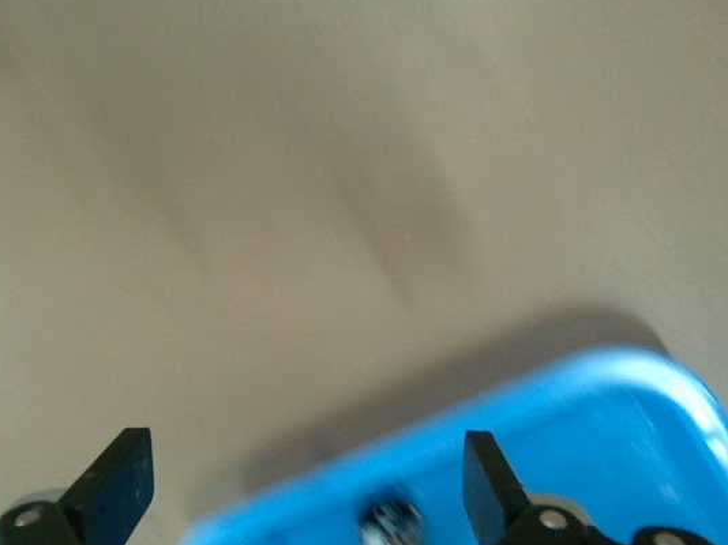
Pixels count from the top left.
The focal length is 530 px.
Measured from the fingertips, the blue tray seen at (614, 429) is 14.5 centimetres away.
